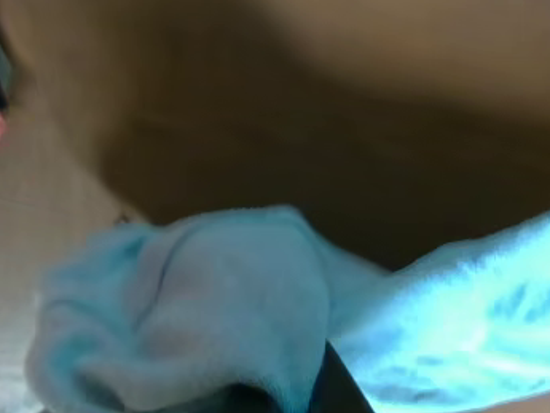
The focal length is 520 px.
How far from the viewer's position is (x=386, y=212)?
0.452 metres

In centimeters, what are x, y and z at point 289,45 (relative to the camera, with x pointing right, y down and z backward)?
(1.2, -13.4, -42.6)

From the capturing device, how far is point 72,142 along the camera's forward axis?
37.3 centimetres

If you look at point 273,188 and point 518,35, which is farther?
point 518,35

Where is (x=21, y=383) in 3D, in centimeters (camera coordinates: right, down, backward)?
(-17.2, 12.0, -36.4)

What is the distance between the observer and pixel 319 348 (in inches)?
3.36

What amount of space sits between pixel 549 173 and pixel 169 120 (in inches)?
14.83

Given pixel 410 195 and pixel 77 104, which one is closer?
pixel 77 104

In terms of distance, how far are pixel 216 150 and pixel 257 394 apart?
0.344m

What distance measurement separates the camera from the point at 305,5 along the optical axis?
0.431 metres

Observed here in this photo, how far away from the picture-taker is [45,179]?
36.8 centimetres

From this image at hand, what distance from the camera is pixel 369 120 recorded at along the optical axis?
0.448m

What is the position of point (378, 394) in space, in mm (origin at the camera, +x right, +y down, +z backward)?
(83, 150, -418)

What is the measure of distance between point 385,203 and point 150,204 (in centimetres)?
19.9

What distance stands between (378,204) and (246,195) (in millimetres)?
119

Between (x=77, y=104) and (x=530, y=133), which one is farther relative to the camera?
(x=530, y=133)

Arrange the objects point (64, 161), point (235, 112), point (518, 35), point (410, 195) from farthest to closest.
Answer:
point (518, 35) → point (410, 195) → point (235, 112) → point (64, 161)

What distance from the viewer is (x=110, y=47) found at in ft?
1.253

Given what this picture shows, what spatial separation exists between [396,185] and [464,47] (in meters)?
0.155

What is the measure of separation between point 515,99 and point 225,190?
1.006ft

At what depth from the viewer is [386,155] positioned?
453mm

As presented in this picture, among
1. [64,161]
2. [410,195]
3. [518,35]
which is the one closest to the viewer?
[64,161]

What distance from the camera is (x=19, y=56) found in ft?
1.191
